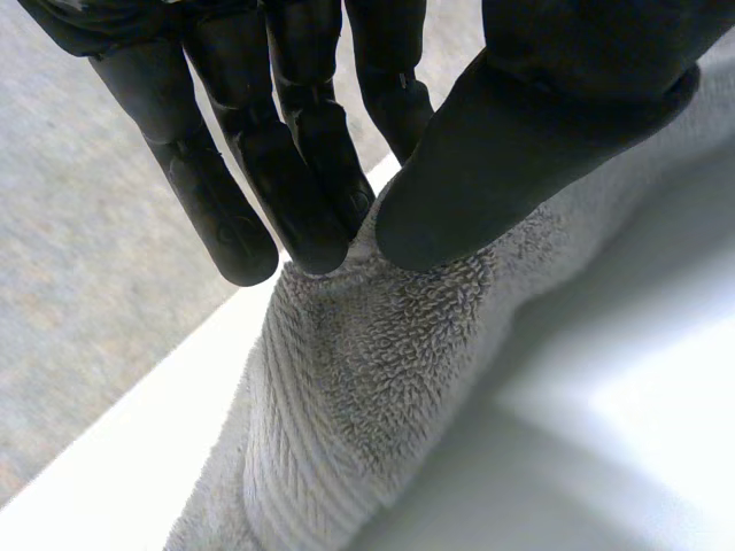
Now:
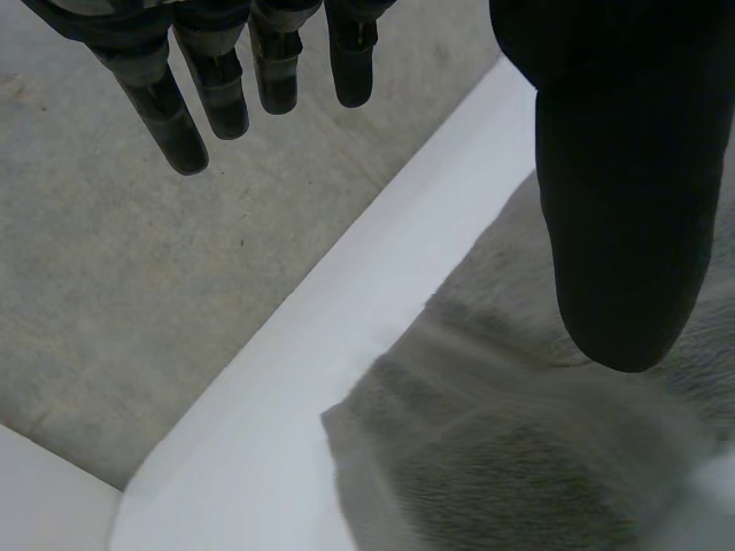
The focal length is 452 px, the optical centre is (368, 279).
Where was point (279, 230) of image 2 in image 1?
[176, 279]
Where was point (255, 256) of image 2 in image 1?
[148, 304]
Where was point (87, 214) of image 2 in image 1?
out of view
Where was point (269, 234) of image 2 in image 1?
[165, 283]
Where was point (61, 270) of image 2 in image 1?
out of view
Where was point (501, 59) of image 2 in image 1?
hidden
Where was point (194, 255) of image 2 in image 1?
[80, 299]
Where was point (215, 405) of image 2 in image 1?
[81, 459]
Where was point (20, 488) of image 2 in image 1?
out of view
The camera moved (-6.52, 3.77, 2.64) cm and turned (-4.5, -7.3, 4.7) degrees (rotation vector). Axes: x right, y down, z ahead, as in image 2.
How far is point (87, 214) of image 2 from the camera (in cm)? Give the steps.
Same point in image 1: out of view, so can't triangulate
Depth by eye ≈ 56.0 cm
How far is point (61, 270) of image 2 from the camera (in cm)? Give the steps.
Same point in image 1: out of view, so can't triangulate
Depth by eye ≈ 55.8 cm
